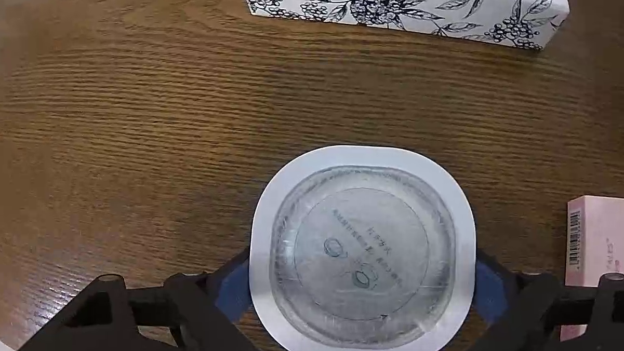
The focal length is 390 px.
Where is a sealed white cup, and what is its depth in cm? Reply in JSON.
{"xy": [362, 257], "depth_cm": 12.3}
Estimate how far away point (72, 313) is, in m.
0.068
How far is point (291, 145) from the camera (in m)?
0.169
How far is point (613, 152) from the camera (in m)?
0.169
